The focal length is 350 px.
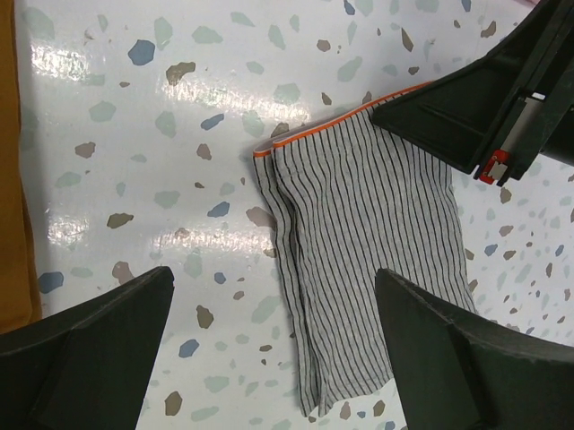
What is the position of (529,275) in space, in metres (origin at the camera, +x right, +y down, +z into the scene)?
(0.271, 0.066, 0.395)

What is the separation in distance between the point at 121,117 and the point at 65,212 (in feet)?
0.210

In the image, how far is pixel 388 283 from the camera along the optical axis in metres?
0.130

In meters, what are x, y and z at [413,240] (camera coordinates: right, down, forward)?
(0.103, 0.019, 0.296)

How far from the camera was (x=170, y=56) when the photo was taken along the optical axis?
0.203 meters

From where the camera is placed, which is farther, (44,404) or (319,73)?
(319,73)

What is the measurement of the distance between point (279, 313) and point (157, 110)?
0.554 feet

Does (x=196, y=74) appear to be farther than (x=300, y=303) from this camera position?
No

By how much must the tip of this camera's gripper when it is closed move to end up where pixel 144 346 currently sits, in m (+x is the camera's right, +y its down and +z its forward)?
(-0.042, 0.019, -0.030)

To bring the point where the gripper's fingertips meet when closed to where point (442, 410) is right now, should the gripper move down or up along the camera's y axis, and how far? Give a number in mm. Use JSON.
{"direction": "down", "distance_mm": 23}

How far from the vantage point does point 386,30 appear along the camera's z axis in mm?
253

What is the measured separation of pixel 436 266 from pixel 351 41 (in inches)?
8.06

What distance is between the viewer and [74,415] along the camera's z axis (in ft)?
0.264

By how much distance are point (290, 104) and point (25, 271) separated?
18.2cm

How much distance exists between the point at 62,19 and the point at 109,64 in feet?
0.093

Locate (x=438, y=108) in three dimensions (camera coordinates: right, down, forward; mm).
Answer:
(91, -68, 218)

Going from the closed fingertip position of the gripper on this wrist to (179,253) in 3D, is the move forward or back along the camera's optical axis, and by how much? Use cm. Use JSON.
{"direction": "forward", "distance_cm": 8.4}

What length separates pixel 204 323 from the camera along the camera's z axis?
0.251 meters

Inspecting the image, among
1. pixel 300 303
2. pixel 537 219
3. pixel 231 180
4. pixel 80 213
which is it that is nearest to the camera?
pixel 80 213

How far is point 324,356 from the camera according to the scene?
0.299 m

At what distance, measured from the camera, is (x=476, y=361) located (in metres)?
0.070

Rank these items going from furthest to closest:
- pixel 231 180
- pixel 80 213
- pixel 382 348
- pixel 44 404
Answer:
pixel 382 348
pixel 231 180
pixel 80 213
pixel 44 404

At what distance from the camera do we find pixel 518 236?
37.0 centimetres

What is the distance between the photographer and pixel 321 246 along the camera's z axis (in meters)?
0.267

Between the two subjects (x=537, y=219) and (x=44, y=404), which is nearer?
(x=44, y=404)

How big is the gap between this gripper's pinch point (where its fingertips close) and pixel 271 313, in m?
0.133

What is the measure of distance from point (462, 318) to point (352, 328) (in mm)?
223
